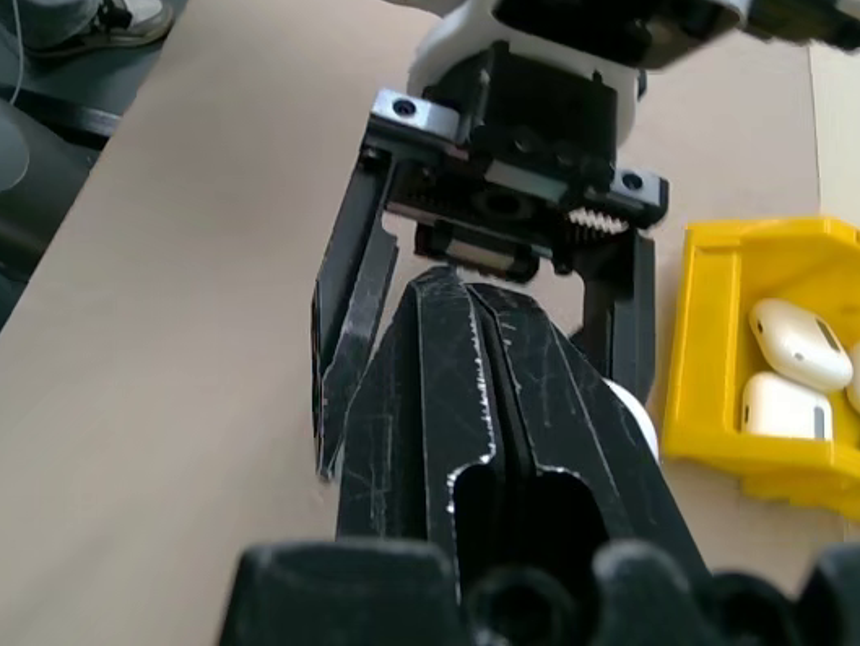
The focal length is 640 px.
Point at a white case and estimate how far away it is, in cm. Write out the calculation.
Position in the image: (802, 349)
Edge pixels: (786, 376), (815, 317)
Size in the image = √((815 − 786)² + (376 − 317)²) = 66 px
Real size ≈ 3.3 cm
Distance = focal length × real size ÷ size in the image = 640 × 3.3 ÷ 66 = 32.0 cm
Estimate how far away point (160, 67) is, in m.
0.313
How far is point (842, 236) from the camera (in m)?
0.278
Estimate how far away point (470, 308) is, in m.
0.075
